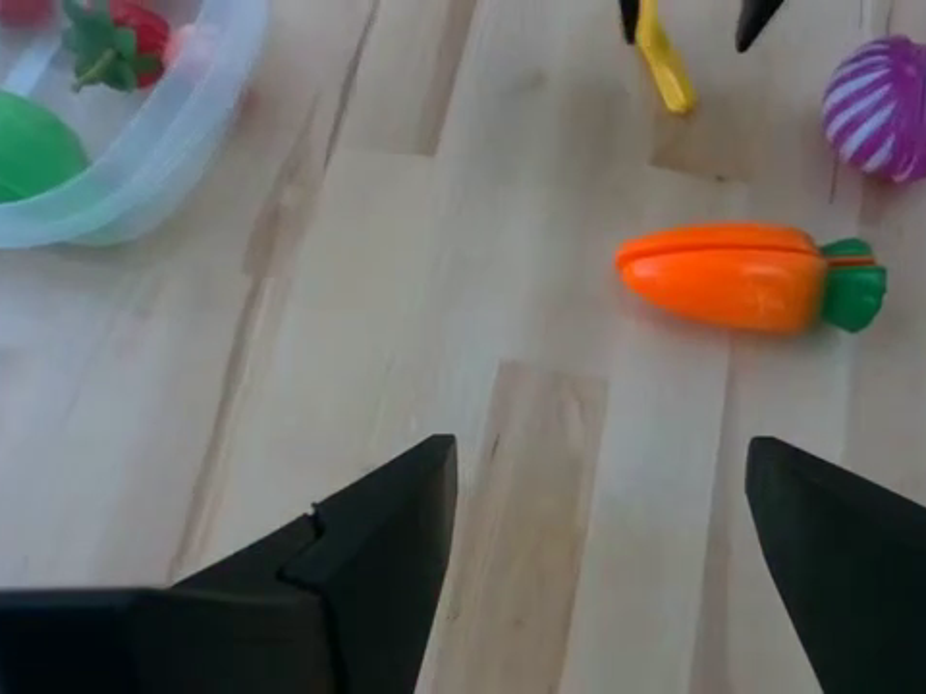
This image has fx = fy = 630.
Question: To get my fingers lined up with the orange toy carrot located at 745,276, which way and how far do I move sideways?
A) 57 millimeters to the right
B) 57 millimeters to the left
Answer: A

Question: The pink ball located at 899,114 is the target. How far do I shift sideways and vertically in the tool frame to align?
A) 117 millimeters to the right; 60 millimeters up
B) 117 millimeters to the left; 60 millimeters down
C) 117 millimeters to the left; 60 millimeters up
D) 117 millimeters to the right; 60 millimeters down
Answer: A

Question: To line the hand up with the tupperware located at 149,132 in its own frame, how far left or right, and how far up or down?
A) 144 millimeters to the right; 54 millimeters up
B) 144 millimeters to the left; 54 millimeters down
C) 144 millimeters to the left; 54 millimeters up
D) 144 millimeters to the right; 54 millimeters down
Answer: C

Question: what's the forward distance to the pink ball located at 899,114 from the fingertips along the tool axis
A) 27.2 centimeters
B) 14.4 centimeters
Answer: B

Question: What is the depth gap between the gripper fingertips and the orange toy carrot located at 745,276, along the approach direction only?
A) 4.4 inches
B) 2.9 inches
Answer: A

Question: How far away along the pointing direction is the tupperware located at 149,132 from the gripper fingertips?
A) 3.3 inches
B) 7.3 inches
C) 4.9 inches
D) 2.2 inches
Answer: C

